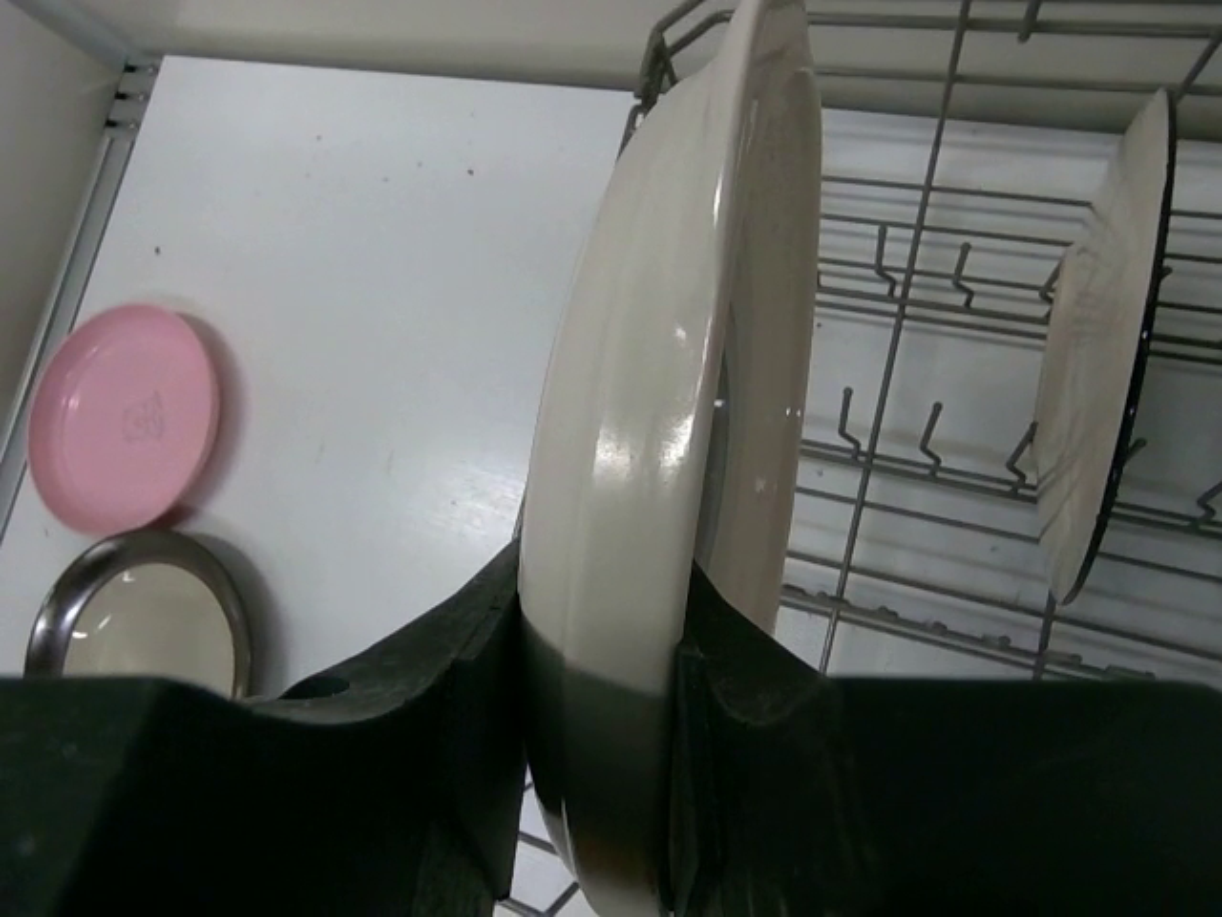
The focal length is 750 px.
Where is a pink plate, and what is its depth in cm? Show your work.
Location: (128, 396)
Endpoints: (70, 526), (175, 316)
Size in pixels = √((175 - 70)² + (526 - 316)²) = 235 px
Real size ≈ 19.8 cm
Depth = focal length × real size / size in pixels = 750 × 19.8 / 235 = 63.2 cm
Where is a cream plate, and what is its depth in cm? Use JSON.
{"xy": [694, 277], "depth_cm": 9.3}
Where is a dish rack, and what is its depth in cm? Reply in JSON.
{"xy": [913, 572], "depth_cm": 44.4}
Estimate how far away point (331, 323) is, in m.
0.604
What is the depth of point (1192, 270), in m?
0.428
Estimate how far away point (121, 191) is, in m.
0.694
